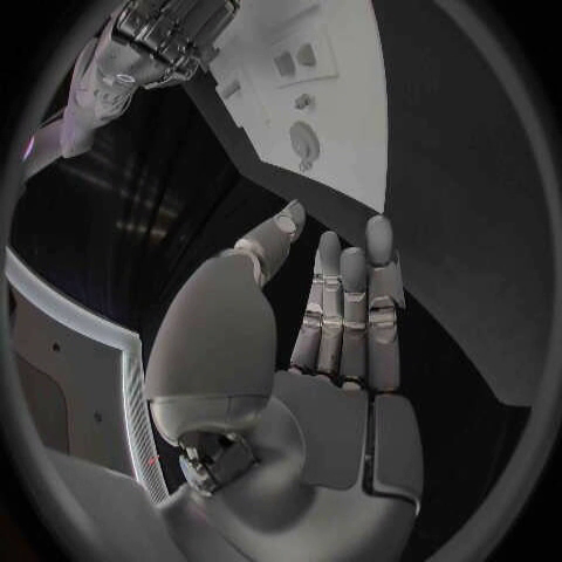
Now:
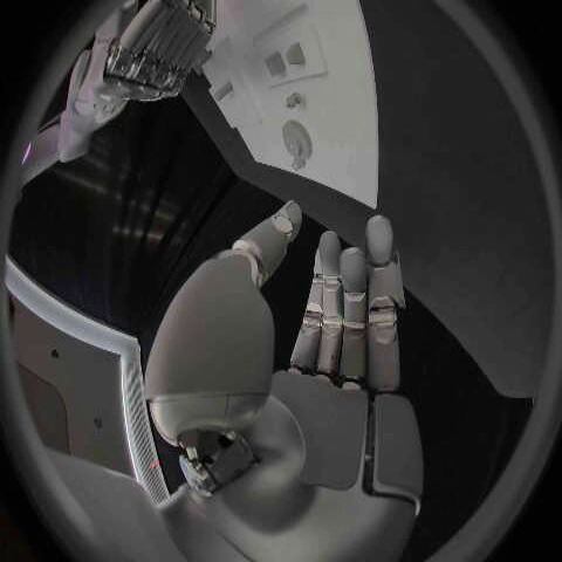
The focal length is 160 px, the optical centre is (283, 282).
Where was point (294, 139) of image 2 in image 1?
[302, 141]
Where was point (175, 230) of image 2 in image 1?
[177, 228]
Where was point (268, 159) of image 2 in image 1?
[275, 159]
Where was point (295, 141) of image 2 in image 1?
[303, 142]
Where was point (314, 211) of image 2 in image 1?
[315, 211]
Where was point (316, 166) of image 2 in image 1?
[323, 168]
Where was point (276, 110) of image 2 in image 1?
[285, 111]
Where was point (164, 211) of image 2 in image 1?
[167, 208]
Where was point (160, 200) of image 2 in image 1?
[164, 198]
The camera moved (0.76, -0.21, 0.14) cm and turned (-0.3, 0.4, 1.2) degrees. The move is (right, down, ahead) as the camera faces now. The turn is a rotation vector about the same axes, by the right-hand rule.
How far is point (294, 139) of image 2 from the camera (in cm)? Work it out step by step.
In image 1: (302, 141)
Lens distortion: too large to triangulate
Depth ~ 21.9 cm
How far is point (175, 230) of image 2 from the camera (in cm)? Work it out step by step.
In image 1: (177, 228)
Lens distortion: too large to triangulate
Depth ~ 100.9 cm
